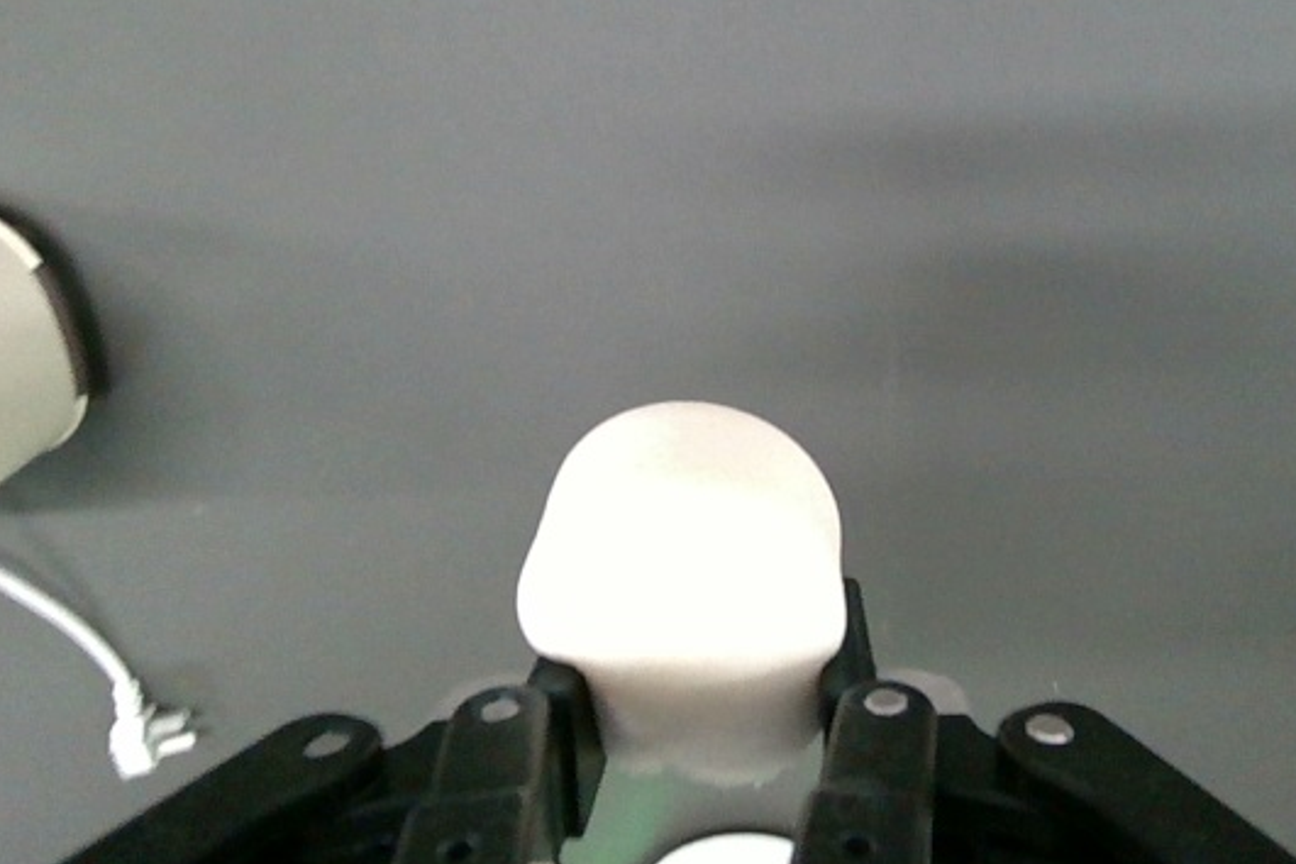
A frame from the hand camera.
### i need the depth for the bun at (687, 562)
0.135 meters.

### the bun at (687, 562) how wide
0.049 meters.

